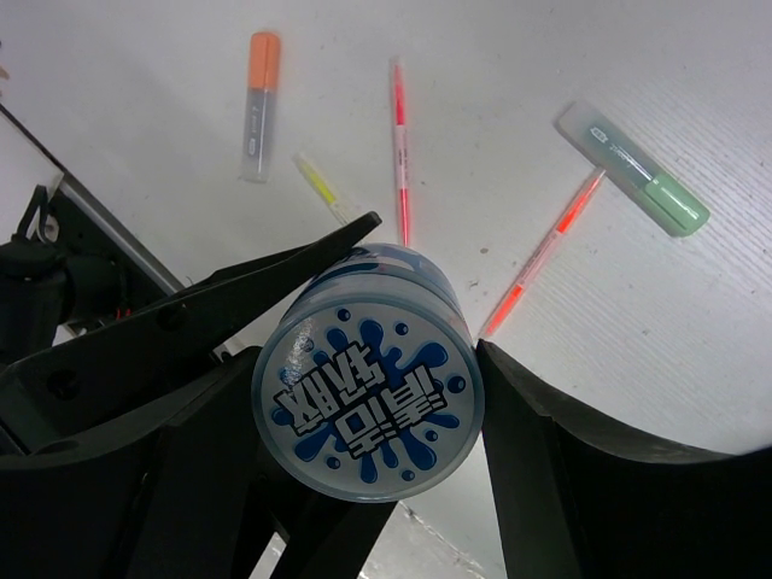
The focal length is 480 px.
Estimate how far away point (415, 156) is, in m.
0.370
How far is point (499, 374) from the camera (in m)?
0.115
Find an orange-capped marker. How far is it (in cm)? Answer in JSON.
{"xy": [263, 45], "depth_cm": 37.8}
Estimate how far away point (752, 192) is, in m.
0.312
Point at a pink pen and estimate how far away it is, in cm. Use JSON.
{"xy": [398, 87], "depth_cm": 36.5}
